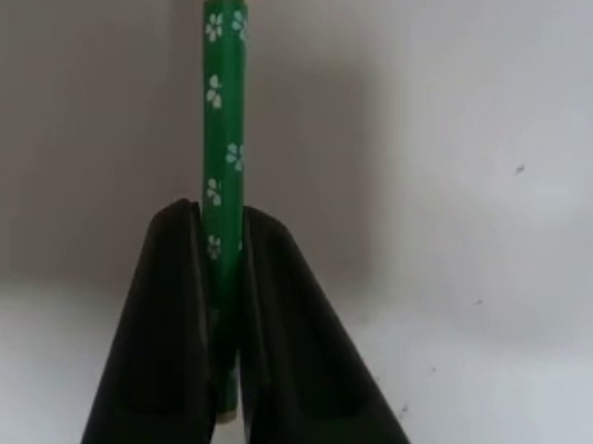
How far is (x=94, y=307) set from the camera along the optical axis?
131mm

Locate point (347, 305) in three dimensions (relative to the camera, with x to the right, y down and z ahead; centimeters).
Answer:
(1.1, 1.8, 14.2)

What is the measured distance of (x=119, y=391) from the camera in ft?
0.266

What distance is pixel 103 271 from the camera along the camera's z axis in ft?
0.426

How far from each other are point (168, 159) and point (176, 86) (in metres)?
0.015

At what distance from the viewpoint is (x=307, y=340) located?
94 millimetres

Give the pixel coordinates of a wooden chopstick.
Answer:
[224,73]

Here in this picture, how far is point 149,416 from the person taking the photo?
78 millimetres

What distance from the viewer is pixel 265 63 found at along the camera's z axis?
0.411ft

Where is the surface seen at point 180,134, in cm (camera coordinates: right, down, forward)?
(-2.4, -1.8, 12.8)

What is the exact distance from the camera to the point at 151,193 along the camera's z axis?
12.9 centimetres

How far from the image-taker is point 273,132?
0.422 ft

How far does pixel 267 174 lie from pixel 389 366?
0.052 m
